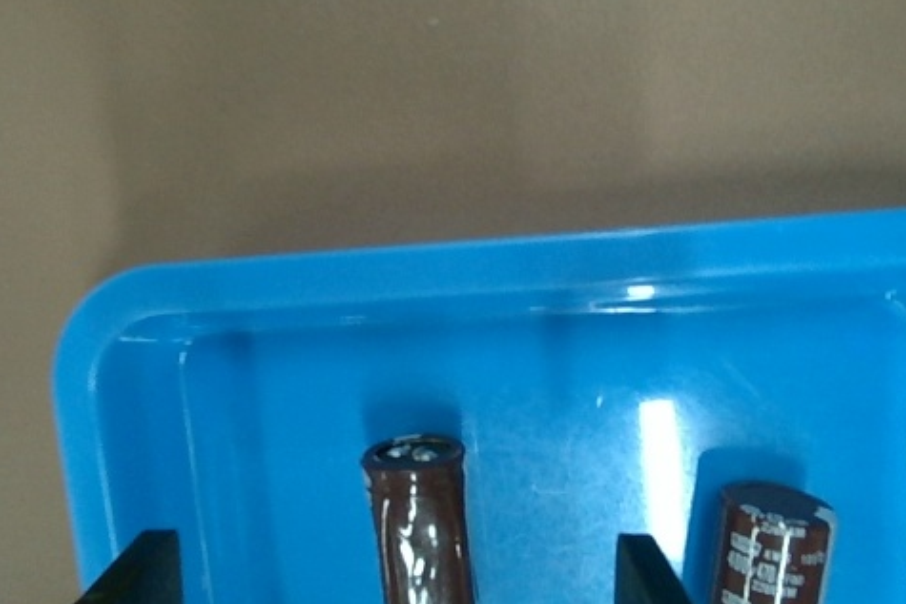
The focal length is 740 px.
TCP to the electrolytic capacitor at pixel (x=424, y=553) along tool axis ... 36 mm.
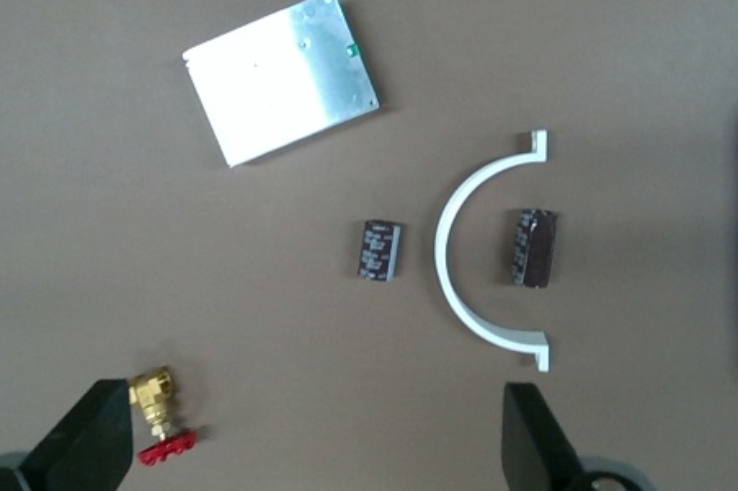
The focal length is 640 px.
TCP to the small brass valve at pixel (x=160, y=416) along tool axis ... 371 mm.
